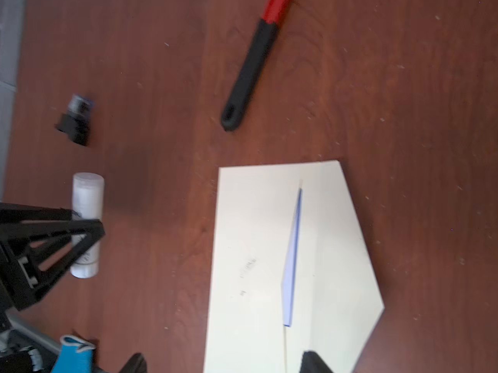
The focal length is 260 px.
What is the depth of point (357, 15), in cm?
23.9
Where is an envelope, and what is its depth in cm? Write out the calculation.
Pixel: (252, 242)
Edges: (211, 281), (380, 294)
Size in the image = √((380 − 211)² + (294 − 281)²) = 169 px
Actual size ≈ 16.3 cm
Distance from the camera = focal length × actual size ÷ size in the image = 260 × 16.3 ÷ 169 = 25.1 cm
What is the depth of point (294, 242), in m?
0.250
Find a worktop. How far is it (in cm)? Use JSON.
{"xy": [469, 154], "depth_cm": 19.2}
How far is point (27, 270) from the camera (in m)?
0.215
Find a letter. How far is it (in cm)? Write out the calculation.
Pixel: (292, 265)
Edges: (210, 281), (380, 294)
Size in the image = √((380 − 210)² + (294 − 281)²) = 170 px
Actual size ≈ 16.4 cm
Distance from the camera = focal length × actual size ÷ size in the image = 260 × 16.4 ÷ 170 = 25.1 cm
